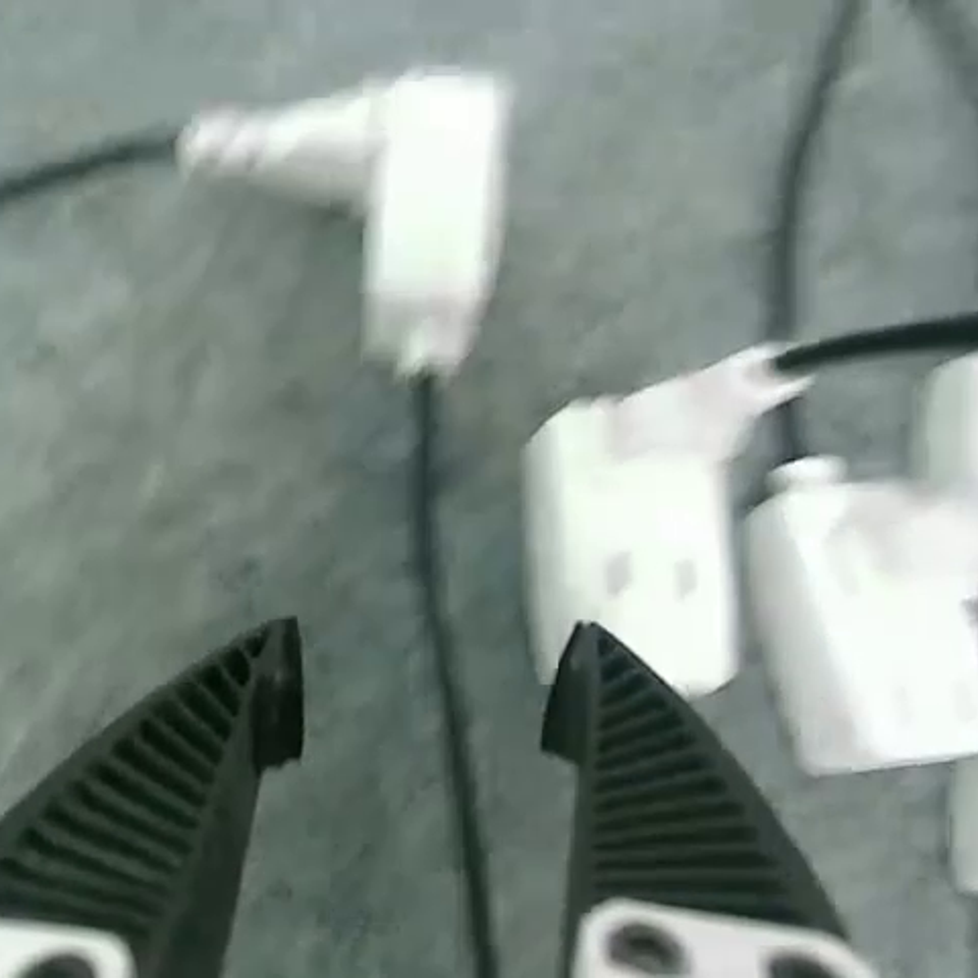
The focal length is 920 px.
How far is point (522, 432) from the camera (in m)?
0.17
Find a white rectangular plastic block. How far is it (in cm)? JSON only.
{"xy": [628, 530], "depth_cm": 15.1}
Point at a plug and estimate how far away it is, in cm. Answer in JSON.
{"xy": [406, 151], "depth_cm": 15.4}
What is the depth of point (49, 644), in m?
0.15
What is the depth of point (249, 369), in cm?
17.1
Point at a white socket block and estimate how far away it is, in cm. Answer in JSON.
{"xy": [877, 646], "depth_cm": 15.7}
